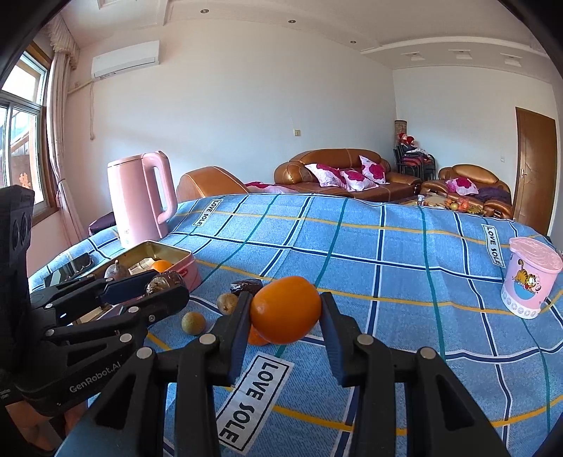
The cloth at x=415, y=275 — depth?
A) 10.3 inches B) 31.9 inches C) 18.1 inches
A)
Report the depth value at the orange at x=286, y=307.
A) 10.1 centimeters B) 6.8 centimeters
A)
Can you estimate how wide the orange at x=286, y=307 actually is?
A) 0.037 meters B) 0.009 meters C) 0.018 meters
A)
